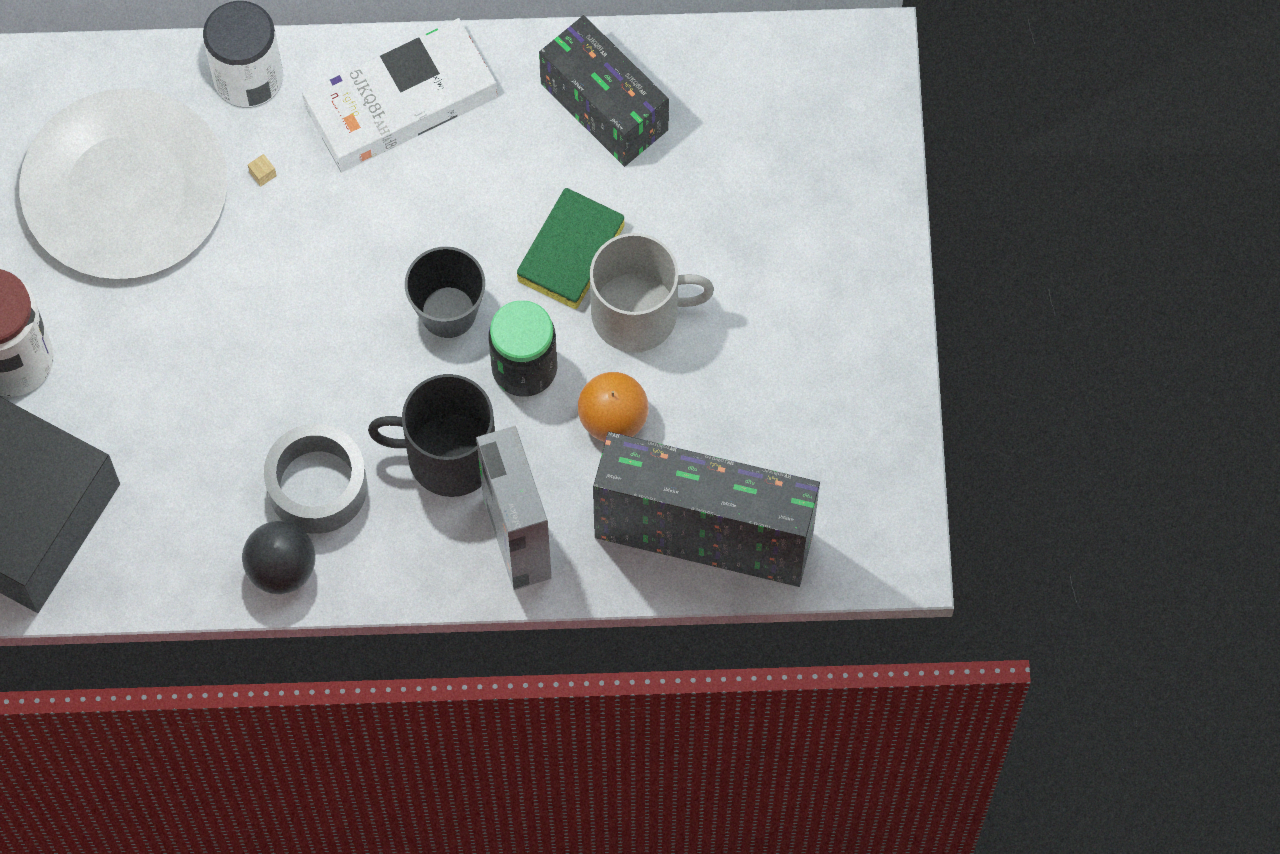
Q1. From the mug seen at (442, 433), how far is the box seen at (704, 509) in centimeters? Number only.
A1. 33

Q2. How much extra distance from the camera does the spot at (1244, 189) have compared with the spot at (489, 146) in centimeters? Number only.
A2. 96

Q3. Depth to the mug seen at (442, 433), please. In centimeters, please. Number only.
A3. 393

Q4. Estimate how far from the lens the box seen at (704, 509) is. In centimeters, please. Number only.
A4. 374

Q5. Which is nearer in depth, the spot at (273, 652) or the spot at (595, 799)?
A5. spot at (595, 799)

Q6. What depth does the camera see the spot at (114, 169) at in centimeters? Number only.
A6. 403

